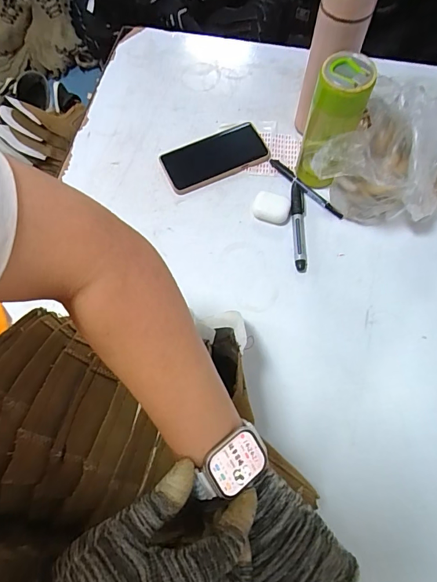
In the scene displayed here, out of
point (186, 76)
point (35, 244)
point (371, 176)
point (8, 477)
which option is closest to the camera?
point (35, 244)

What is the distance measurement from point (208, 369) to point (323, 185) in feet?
1.339

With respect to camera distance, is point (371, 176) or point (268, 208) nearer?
point (371, 176)

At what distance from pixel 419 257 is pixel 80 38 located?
1.843 meters

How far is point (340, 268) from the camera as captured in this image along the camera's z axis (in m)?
0.560

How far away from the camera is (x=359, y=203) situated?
0.565 metres

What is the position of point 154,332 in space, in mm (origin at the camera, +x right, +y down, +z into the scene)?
(-43, 28, 268)

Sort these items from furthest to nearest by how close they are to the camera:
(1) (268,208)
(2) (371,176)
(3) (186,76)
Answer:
(3) (186,76) > (1) (268,208) > (2) (371,176)

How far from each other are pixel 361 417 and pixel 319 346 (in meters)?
0.099

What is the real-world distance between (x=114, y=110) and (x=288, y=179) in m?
0.333

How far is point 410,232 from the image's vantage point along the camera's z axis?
22.79 inches

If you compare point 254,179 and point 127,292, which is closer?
point 127,292

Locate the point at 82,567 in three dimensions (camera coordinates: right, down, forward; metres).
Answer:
(-0.085, 0.171, 0.254)

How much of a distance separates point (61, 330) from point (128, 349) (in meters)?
0.148

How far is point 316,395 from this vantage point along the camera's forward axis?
504mm

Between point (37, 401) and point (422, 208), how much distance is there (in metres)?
0.513

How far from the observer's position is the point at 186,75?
0.693 meters

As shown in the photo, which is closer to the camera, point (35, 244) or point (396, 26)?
point (35, 244)

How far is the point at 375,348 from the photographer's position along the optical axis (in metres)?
0.516

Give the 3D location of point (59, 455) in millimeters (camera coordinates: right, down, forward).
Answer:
(-131, 135, 333)

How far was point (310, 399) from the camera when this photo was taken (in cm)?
50.3

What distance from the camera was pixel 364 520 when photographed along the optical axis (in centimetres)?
46.0

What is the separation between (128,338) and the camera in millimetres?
266
